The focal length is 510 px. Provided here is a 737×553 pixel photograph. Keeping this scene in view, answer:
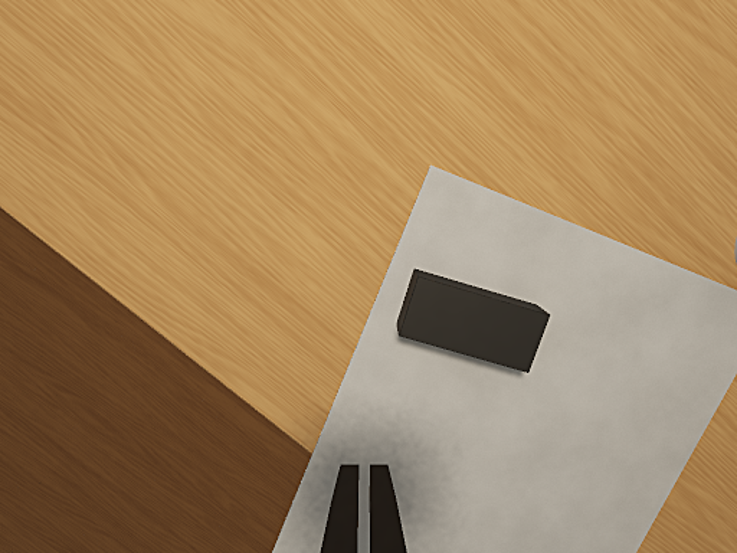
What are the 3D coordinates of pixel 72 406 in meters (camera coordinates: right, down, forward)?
(-0.782, 0.344, 1.347)

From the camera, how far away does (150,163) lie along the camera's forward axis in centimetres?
34.0

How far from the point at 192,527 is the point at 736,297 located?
1.465 meters

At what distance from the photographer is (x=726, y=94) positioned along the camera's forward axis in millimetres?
333

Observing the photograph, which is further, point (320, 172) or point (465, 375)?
point (465, 375)

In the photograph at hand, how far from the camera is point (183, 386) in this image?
1.337m

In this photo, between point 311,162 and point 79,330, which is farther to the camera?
point 79,330

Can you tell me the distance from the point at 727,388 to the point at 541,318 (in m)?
0.162

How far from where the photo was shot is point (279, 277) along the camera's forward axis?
13.98 inches

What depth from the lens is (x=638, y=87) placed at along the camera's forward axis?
0.332 meters

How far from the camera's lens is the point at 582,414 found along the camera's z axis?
37.2 cm

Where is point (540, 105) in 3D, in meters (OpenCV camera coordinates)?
(0.113, -0.112, 0.334)

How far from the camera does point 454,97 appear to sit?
33.3 cm

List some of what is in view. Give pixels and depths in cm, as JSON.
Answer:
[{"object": "block", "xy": [471, 320], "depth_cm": 32.8}]

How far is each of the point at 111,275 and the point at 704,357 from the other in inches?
16.67

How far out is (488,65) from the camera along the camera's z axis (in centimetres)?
32.9

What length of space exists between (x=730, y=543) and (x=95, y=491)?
1483 mm

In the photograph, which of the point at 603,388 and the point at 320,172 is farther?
the point at 603,388
